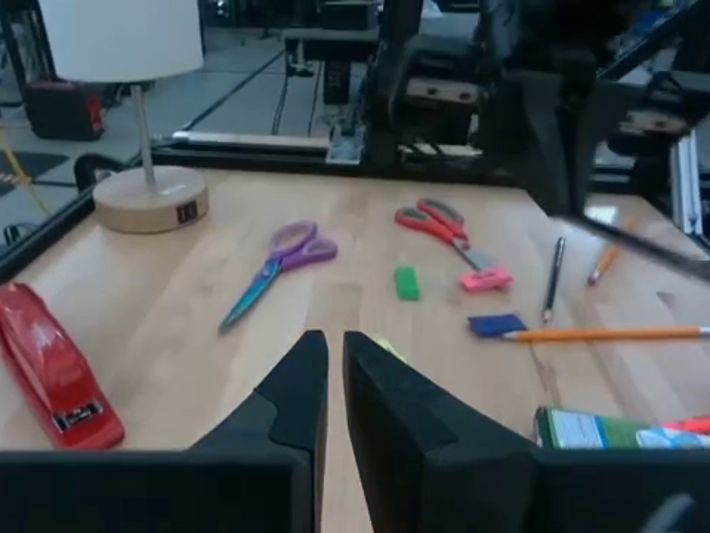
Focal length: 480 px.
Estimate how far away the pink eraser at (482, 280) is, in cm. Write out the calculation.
True span ≈ 4.7 cm
Opposite edges: (462, 284), (508, 275)
Apparent span = sqrt((508 - 462)^2 + (284 - 275)^2) = 47 px
Depth = focal length * true span / apparent span = 480 * 4.7 / 47 = 48.0 cm
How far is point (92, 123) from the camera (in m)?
3.465
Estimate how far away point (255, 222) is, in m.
0.584
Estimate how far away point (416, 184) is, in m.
0.686
